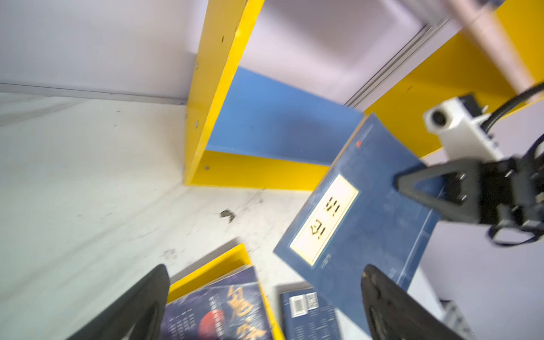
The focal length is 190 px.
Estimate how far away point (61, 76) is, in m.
0.36
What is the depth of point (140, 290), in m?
0.07
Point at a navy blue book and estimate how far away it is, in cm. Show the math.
Location: (357, 224)
Edges: (317, 186), (420, 257)
Apparent size = √((420 - 317)² + (257 - 186)²) = 125 px
Real size ≈ 13.5 cm
Distance = focal length · real size / apparent size = 190 · 13.5 / 125 = 20.5 cm
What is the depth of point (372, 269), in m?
0.09
